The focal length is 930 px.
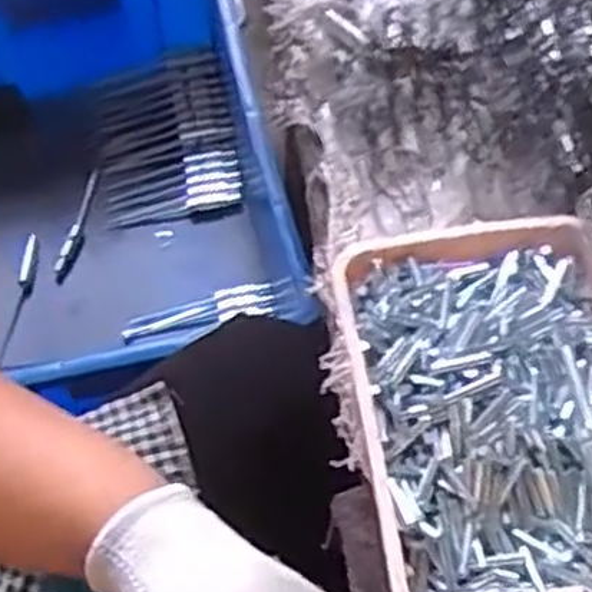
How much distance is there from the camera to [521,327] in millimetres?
465

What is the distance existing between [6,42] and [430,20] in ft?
1.644

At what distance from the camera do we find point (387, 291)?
0.477m

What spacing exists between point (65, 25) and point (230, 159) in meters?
0.200

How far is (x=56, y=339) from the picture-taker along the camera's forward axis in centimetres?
84.6

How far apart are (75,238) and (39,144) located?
0.355 feet

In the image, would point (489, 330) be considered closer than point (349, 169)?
Yes

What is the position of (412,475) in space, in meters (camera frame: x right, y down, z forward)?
(0.055, 0.085, 0.434)

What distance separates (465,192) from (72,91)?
1.854 feet

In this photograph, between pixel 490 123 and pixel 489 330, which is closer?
pixel 489 330

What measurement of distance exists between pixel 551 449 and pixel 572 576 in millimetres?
60

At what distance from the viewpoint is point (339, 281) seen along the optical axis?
1.604 feet

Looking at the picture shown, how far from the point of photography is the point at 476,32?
22.63 inches

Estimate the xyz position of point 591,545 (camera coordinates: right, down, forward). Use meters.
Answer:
(0.137, 0.115, 0.421)

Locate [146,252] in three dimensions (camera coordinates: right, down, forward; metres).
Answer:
(-0.142, -0.038, 0.896)

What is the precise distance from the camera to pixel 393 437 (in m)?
0.443

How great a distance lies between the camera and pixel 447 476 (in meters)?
0.438

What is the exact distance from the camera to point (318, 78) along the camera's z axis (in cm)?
57.5

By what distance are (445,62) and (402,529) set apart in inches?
11.19

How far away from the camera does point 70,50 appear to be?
0.954 metres
